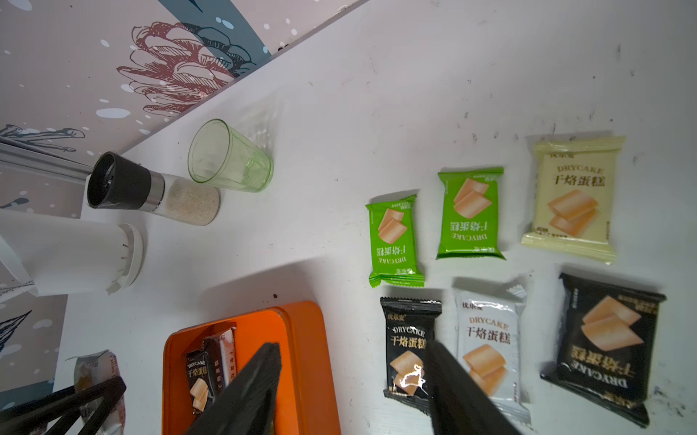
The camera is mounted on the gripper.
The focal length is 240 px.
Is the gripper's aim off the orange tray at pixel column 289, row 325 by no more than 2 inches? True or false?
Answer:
False.
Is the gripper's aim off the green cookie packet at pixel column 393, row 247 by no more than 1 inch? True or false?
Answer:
False.
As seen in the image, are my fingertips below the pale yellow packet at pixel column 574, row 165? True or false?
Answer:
True.
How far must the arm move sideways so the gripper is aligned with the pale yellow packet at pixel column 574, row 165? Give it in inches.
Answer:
The left/right gap between the gripper fingers and the pale yellow packet at pixel column 574, row 165 measures 7 inches to the right.
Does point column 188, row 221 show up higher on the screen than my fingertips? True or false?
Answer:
True.
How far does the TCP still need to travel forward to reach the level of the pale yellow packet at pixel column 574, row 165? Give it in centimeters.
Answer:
Projected onto the approach axis, the distance from the fingertips to the pale yellow packet at pixel column 574, row 165 comes to 12 centimeters.
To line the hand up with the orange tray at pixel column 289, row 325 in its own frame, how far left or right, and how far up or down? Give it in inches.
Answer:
To center the orange tray at pixel column 289, row 325 on the tool axis, the gripper moves 2 inches to the left and 4 inches down.
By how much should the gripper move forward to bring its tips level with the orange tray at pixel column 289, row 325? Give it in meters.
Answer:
Ignoring sideways offset, the orange tray at pixel column 289, row 325 is ahead of the fingertips along the gripper's axis by 0.09 meters.
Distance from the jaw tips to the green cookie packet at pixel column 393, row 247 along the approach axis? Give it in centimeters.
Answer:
The fingertips would draw level with the green cookie packet at pixel column 393, row 247 after a forward move of 14 centimeters.
